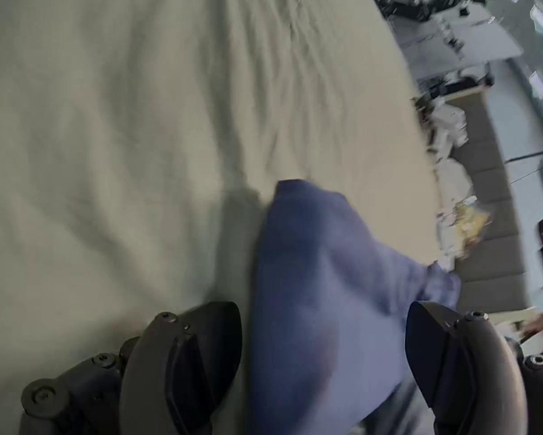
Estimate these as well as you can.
The depth of the spot at pixel (490, 188) is 31.9 inches.
Between the spot at pixel (313, 54) and the spot at pixel (214, 1), the object deeper in the scene is the spot at pixel (313, 54).
Between the spot at pixel (307, 11) and the spot at pixel (385, 45), the one lying at greater depth is the spot at pixel (385, 45).
Measured in 3D, the distance from the spot at pixel (385, 45) to the spot at pixel (334, 68) is 20.7 inches.
The estimated distance from the spot at pixel (490, 188) to the spot at pixel (307, 11) is 44.0 inches.
In the depth comparison of the spot at pixel (334, 68) and the spot at pixel (154, 24), the closer one is the spot at pixel (154, 24).
The direct distance between the spot at pixel (214, 1) and the spot at pixel (313, 54) works out to 4.3 inches.
